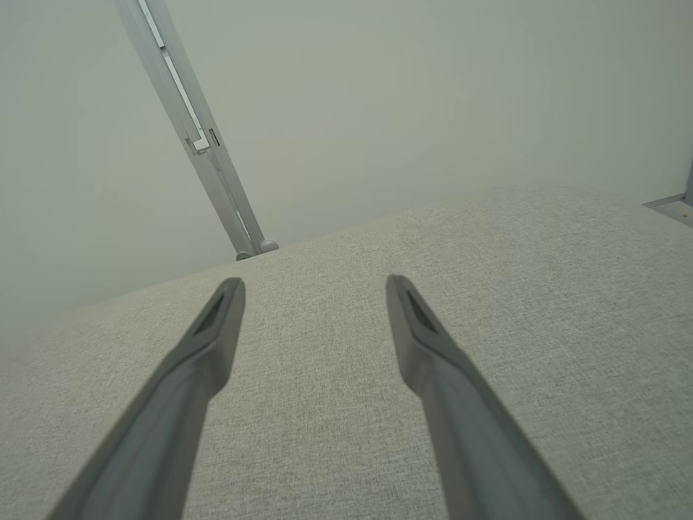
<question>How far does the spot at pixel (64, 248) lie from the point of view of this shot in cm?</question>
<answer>69.3</answer>
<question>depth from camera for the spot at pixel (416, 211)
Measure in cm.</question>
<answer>45.9</answer>
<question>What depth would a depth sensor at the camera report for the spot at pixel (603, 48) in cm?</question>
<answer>66.8</answer>
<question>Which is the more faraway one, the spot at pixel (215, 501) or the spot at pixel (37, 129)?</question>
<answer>spot at pixel (37, 129)</answer>
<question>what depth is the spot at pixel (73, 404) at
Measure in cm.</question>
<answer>29.4</answer>
